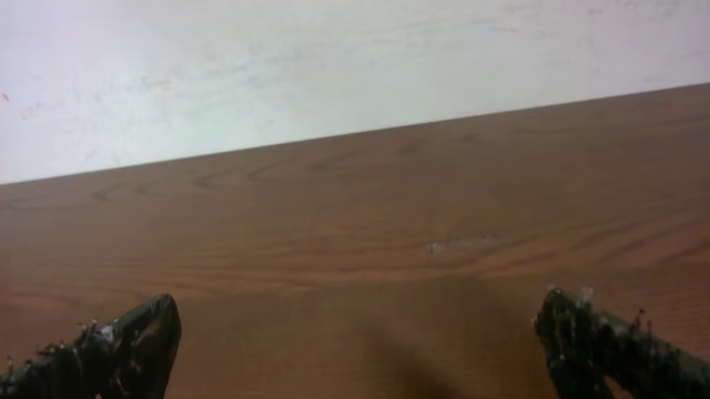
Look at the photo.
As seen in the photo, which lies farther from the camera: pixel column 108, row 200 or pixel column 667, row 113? Pixel column 108, row 200
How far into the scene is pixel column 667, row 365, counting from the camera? Around 2.4 inches
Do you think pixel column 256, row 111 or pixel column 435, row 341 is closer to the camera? Pixel column 435, row 341
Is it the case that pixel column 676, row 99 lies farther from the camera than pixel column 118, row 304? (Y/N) Y
